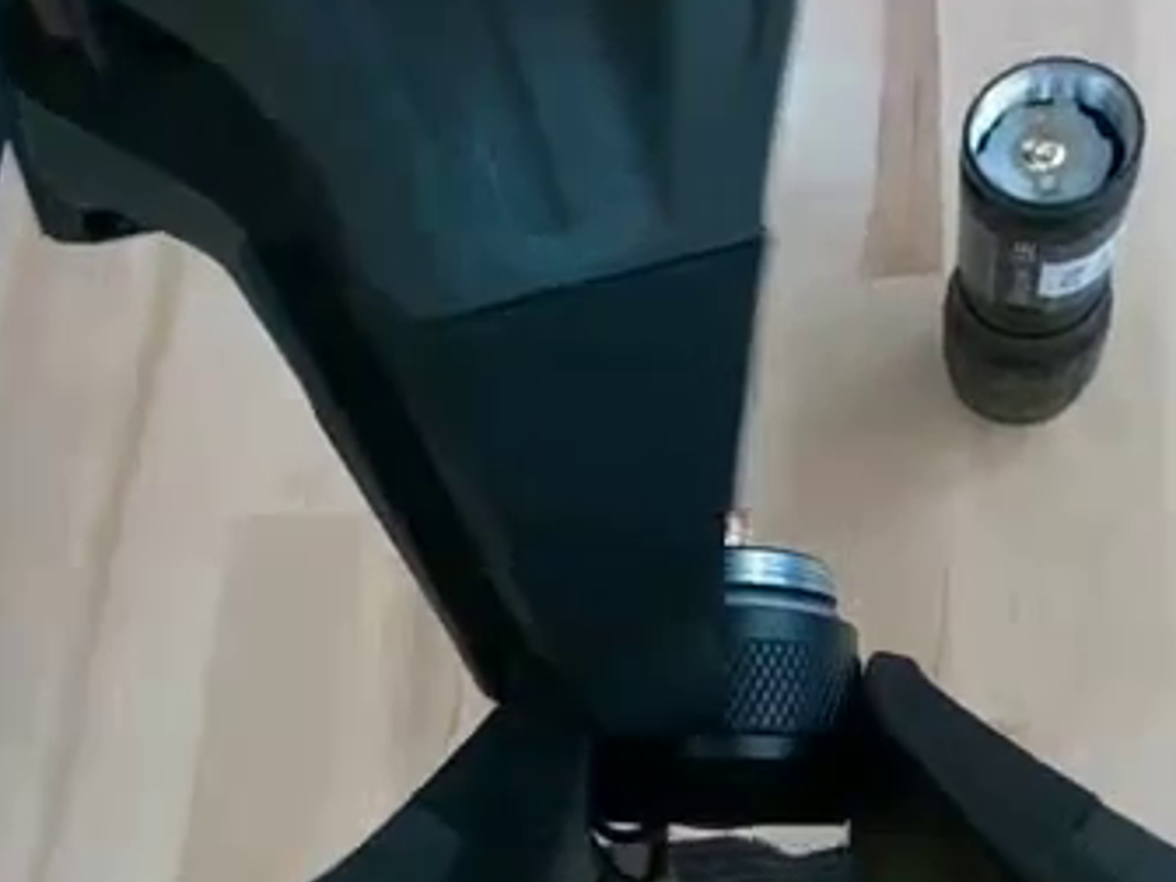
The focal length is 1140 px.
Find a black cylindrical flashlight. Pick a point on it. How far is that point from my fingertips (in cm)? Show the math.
Where the fingertips would meet: pixel (748, 722), depth ~ 10.9 cm
Black cylindrical flashlight: pixel (1055, 120), depth ~ 18.7 cm
Ahead = object depth - fingertip depth = 18.7 - 10.9 = 7.8 cm
Right of the fingertips ~ 5.8 cm
Down from the fingertips ~ -8.6 cm
Straight-line distance = sqrt(ahead**2 + right**2 + down**2) = sqrt(7.8**2 + 5.8**2 + (-8.6)**2) = 13.0 cm
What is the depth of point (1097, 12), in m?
0.281
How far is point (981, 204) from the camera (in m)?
0.192
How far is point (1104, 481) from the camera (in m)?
0.252
